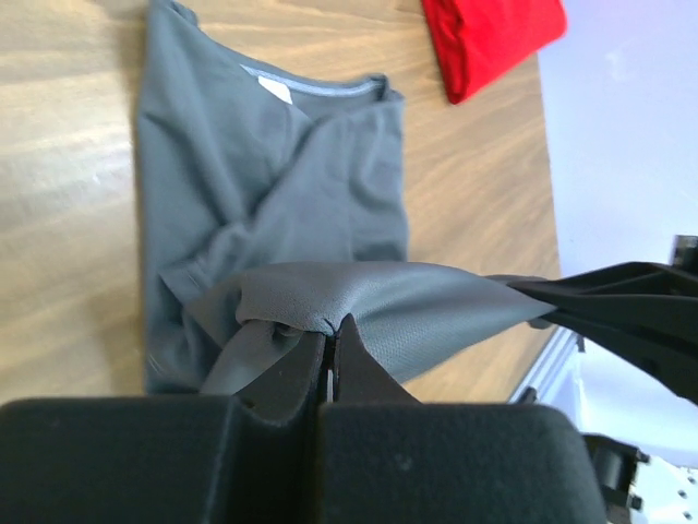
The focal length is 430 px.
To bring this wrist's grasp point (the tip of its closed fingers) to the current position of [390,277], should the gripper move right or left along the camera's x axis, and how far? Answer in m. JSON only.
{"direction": "right", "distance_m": 0.023}

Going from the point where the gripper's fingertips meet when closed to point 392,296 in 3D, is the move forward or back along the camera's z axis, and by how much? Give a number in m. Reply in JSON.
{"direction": "forward", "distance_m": 0.029}

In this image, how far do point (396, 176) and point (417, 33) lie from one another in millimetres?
137

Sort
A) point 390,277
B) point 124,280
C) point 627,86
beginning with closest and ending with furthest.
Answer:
point 390,277 → point 124,280 → point 627,86

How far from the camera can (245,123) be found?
0.237 m

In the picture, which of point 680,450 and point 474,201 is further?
point 680,450

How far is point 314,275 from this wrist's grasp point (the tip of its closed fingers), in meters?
0.021

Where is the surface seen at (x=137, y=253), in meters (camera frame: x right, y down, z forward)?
(-0.107, -0.007, 0.213)

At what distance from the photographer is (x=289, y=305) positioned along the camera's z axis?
0.470 ft

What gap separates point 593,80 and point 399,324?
570mm

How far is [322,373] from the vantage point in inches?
3.71

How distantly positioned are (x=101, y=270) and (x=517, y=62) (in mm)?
443

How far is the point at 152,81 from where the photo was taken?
0.206m

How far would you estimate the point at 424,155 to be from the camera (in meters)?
0.390

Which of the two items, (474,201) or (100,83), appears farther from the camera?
(474,201)

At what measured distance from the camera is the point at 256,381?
0.282ft

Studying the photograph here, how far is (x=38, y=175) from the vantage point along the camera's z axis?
0.182m

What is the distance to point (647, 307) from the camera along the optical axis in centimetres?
19.7

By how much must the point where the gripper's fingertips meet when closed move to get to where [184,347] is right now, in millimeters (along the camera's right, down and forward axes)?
(-79, 22, 68)

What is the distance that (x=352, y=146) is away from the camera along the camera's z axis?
1.006ft

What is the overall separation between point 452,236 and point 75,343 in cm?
33.5

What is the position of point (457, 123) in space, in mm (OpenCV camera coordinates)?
(106, -144, 429)

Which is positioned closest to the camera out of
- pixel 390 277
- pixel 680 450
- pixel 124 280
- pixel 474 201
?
pixel 390 277

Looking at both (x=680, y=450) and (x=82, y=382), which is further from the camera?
(x=680, y=450)

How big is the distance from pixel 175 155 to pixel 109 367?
4.34 inches

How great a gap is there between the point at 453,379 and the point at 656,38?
1.572 feet

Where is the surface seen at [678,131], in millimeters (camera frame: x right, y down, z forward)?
(414, -171, 534)
